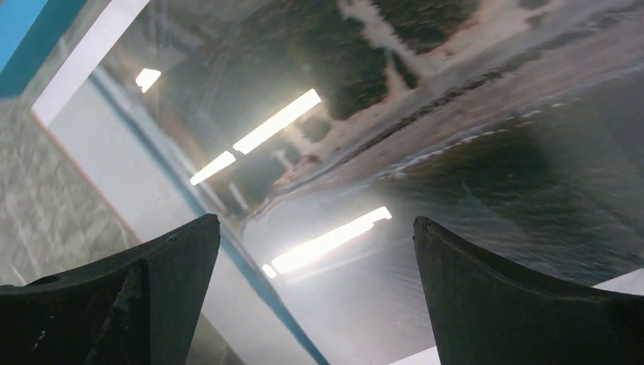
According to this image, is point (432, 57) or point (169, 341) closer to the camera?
point (169, 341)

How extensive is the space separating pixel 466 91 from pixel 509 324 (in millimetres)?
125

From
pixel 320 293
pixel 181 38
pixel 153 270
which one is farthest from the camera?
pixel 320 293

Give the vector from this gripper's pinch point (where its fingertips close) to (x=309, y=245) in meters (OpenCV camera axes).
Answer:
(-0.006, 0.022, 0.063)

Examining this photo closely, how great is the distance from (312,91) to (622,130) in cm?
15.3

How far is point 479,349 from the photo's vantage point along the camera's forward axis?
0.083 meters

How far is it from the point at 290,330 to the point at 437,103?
18.3cm

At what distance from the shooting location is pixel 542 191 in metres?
0.170

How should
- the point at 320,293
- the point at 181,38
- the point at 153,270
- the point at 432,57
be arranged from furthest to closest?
1. the point at 320,293
2. the point at 181,38
3. the point at 432,57
4. the point at 153,270

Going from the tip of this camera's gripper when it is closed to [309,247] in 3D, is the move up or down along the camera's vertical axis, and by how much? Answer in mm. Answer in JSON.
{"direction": "down", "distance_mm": 24}

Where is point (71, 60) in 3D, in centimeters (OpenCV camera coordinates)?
(-16.6, -7.8, 21.0)

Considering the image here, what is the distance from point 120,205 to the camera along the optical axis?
0.238 metres

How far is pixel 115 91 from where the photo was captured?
210 mm

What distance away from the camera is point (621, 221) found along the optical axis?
6.54 inches

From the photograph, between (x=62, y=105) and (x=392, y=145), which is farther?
(x=62, y=105)

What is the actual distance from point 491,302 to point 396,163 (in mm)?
113

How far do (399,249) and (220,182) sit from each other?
0.120m

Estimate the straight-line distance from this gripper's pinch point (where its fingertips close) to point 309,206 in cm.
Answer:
5.5

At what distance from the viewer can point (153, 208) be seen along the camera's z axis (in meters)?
0.232

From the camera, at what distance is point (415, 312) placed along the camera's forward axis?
20.9 centimetres

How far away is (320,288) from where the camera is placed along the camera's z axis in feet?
0.722

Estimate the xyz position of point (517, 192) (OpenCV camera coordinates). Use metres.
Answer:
(0.100, 0.006, 0.173)

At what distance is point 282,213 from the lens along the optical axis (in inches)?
8.24

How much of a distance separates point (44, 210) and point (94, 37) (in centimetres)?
14.9

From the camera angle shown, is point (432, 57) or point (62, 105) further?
point (62, 105)

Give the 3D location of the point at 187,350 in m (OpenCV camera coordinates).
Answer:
(-0.050, 0.061, 0.117)

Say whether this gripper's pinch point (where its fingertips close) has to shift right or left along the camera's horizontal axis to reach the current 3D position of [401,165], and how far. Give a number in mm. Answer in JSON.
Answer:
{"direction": "right", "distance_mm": 46}
